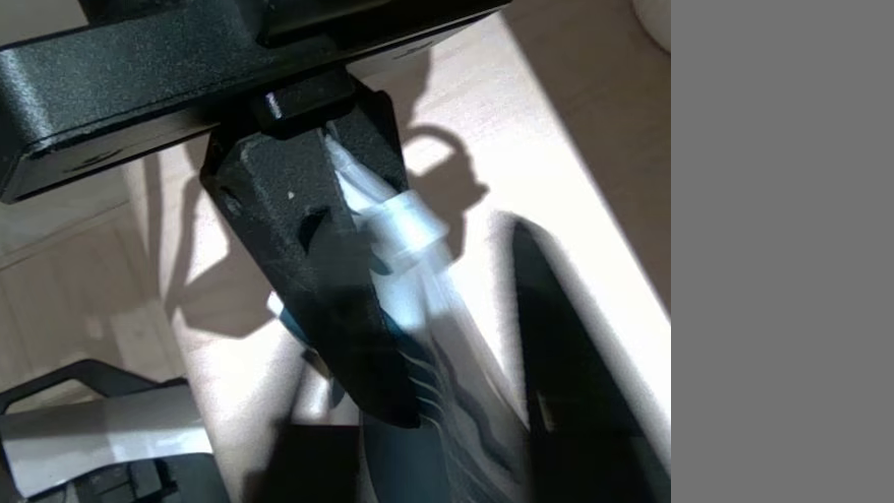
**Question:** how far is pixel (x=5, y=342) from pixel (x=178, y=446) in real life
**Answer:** 50.2cm

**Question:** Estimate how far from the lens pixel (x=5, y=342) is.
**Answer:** 113.1cm

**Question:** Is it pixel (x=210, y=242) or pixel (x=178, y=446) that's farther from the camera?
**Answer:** pixel (x=178, y=446)

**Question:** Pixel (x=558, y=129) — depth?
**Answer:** 31.4cm

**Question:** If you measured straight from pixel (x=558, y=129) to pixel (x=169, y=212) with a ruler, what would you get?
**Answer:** 19.2cm

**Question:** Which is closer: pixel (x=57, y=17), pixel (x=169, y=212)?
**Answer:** pixel (x=169, y=212)

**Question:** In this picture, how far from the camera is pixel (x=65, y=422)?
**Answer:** 81.7cm

